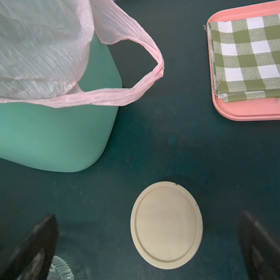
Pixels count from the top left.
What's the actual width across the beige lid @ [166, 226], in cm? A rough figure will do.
8 cm

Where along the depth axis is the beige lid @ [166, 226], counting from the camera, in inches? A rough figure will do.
8 in

